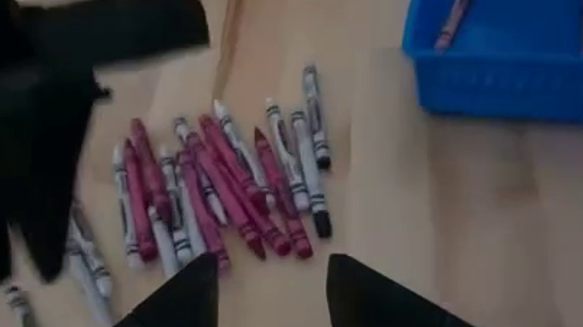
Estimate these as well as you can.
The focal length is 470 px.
Nudge the maroon-red crayon at column 278, row 183 a little leftward in the picture: are the pinkish-red crayon at column 155, row 187 and the maroon-red crayon at column 278, row 183 then further apart or closer together?
=> closer together
If the picture were rotated 270 degrees clockwise, would the maroon-red crayon at column 278, row 183 appear above or below the pinkish-red crayon at column 155, row 187?
=> above
If the picture stays fixed, which way must the frame move to put the blue basket at column 512, row 71 in the centre, left or right?
=> right
